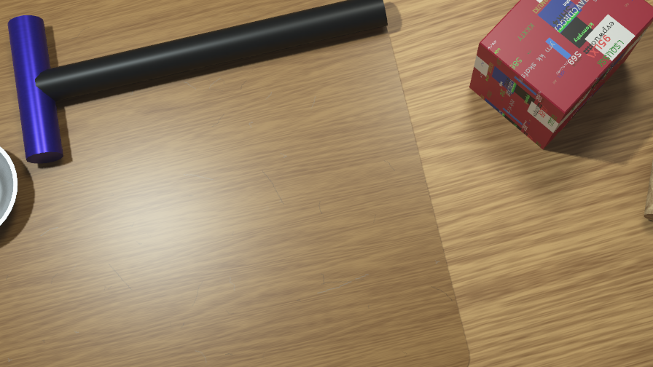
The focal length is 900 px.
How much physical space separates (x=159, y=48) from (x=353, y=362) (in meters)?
0.270

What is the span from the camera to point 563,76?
22.26 inches

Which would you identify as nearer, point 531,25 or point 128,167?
point 531,25

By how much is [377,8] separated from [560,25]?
143 mm

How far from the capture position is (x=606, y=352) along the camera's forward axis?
61.7cm

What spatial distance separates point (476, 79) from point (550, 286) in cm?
15.5

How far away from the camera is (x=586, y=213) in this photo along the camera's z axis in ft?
2.093

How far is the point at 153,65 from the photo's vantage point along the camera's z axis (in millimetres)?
663

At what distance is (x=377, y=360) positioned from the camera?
2.058 feet

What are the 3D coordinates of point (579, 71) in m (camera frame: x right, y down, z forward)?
(0.160, -0.071, 0.565)

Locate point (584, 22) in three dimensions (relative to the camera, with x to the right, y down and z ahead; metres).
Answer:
(0.165, -0.103, 0.572)

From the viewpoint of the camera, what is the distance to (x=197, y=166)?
0.668 metres

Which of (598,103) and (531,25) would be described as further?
(598,103)

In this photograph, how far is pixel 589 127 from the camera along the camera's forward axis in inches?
25.62

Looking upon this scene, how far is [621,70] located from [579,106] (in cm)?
5.9

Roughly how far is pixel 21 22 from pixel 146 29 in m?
0.093

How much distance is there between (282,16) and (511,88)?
0.592 ft

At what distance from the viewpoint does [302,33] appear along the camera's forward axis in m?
0.660

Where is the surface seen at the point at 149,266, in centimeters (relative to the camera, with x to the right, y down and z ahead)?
(-13.0, 6.1, 65.5)

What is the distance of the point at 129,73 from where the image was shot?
665mm
